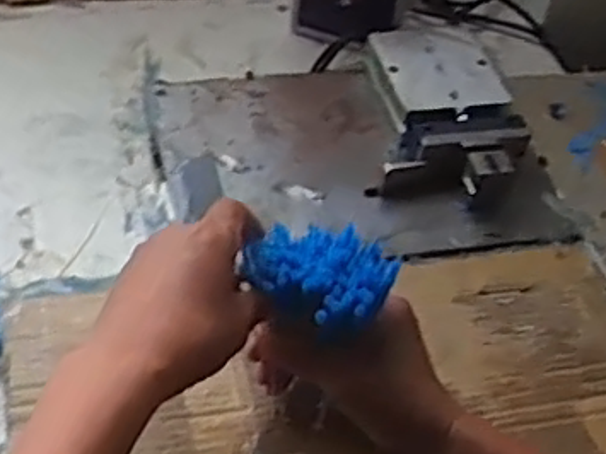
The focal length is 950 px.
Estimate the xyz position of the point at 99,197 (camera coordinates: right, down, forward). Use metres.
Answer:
(-0.170, -0.025, 0.790)

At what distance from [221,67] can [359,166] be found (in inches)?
7.74

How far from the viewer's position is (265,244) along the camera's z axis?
1.846ft

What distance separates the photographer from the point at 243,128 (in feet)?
2.73

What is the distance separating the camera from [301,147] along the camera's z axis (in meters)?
0.82

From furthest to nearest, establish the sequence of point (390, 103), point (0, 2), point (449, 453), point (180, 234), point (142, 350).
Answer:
point (0, 2), point (390, 103), point (449, 453), point (180, 234), point (142, 350)

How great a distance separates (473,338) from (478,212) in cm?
12.1

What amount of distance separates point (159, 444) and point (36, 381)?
0.313 feet

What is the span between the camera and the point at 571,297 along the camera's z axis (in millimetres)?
741

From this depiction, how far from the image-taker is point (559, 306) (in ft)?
2.42

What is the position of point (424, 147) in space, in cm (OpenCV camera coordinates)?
(10.0, -6.6, 79.0)

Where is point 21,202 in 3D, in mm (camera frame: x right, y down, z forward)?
(-232, -20, 774)

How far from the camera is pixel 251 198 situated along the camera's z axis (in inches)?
30.56

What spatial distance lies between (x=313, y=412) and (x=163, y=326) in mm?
191

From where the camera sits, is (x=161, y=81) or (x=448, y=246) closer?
(x=448, y=246)

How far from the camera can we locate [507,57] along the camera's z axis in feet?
3.10

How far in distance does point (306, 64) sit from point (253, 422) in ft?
1.45

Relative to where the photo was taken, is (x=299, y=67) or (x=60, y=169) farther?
(x=299, y=67)

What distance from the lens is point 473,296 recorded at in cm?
73.5

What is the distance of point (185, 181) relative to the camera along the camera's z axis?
77.6 centimetres

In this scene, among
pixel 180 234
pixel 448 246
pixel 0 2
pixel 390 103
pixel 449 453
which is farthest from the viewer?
pixel 0 2

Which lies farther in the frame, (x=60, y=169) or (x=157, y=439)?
(x=60, y=169)

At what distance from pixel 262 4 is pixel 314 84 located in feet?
0.47
